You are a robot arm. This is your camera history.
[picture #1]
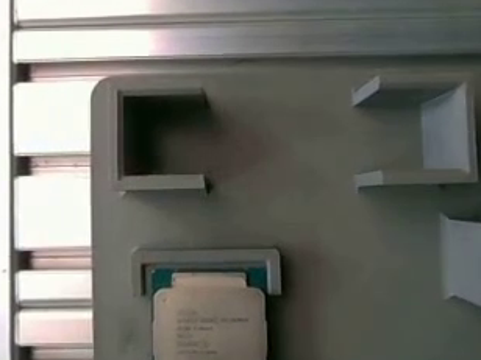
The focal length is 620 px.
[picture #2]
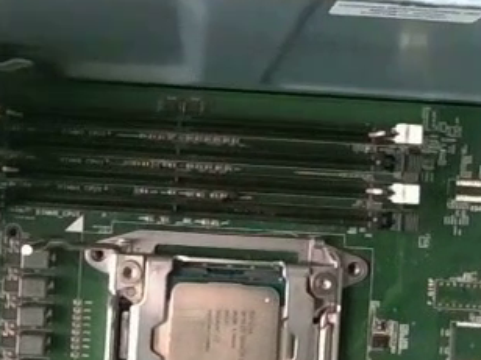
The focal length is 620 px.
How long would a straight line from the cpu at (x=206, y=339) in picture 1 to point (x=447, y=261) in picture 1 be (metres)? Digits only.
0.101

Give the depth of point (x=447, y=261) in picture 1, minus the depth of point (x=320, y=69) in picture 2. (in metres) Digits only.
0.068

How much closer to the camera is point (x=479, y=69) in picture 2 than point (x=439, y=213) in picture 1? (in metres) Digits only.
0.078

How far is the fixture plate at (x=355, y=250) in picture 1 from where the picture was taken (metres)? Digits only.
0.255

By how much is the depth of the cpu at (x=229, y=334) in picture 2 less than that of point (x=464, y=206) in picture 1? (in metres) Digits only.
0.037

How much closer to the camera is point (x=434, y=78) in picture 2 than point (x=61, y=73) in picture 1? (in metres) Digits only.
0.068

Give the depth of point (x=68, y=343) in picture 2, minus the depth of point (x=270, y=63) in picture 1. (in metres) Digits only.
-0.038

